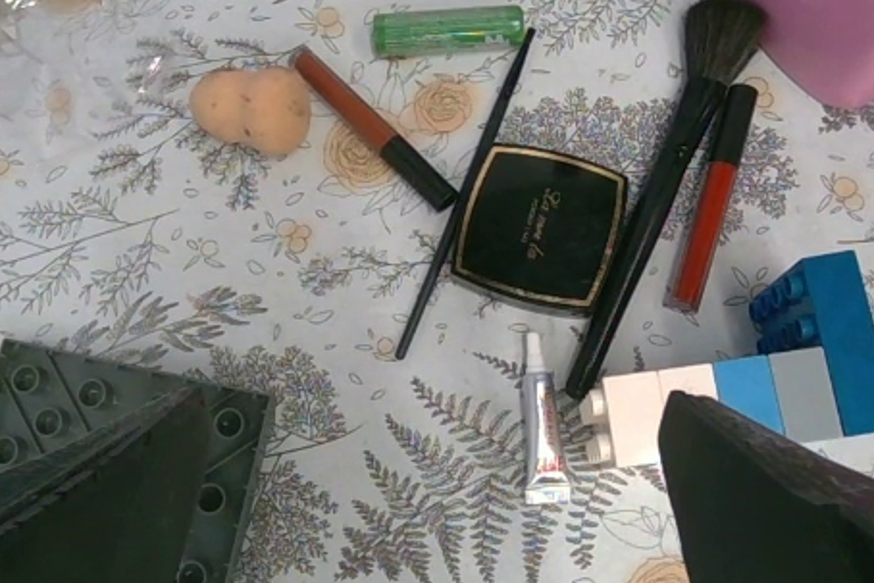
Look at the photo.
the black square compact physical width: 6.5 cm
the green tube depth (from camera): 37.4 cm
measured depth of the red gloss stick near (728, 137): 35.6 cm
